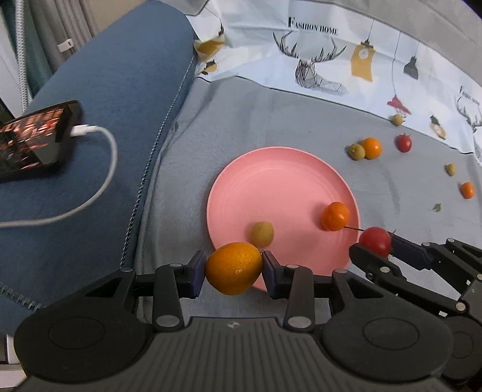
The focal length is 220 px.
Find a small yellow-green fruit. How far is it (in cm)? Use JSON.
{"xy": [263, 234], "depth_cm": 25.7}
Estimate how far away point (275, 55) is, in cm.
45.1
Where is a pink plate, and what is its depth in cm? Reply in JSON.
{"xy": [271, 181], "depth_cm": 30.7}
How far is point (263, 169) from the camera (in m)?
0.31
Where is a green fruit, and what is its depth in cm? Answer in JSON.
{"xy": [398, 119], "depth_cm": 36.9}
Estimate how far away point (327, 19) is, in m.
0.36
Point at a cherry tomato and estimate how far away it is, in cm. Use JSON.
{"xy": [403, 142], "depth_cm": 34.5}
